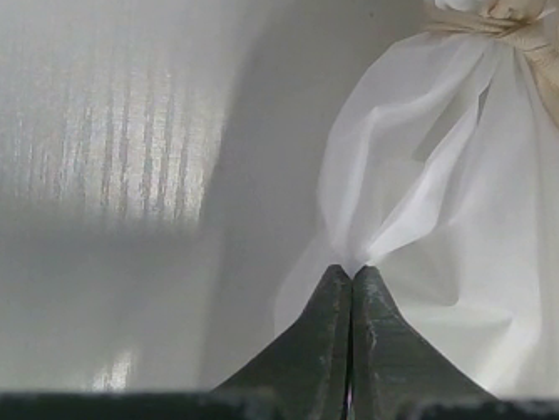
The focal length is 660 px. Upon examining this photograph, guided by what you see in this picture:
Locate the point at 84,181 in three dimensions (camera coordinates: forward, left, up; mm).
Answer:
(136, 38, 6)

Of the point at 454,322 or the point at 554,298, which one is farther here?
the point at 554,298

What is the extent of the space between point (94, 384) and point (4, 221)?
3.9 cm

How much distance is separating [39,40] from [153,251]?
48mm

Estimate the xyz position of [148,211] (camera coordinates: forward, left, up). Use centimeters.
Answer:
(14.5, 2.8, 0.0)

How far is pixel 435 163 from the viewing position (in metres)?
0.146

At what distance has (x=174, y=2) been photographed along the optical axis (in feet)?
0.458

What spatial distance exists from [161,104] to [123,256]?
33mm

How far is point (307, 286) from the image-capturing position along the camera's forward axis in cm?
17.2

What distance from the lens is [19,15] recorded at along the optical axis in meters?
0.124

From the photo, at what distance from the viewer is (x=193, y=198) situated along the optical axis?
15.0 cm

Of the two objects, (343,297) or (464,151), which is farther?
(464,151)

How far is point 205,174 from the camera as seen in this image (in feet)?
0.495

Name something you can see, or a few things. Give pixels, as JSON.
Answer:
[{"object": "paper", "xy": [456, 218]}]

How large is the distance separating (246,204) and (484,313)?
7.3 centimetres

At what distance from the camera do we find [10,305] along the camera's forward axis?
0.433ft

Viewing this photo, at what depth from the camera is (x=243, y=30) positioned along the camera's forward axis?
0.492 ft

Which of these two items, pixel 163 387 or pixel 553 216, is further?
pixel 553 216
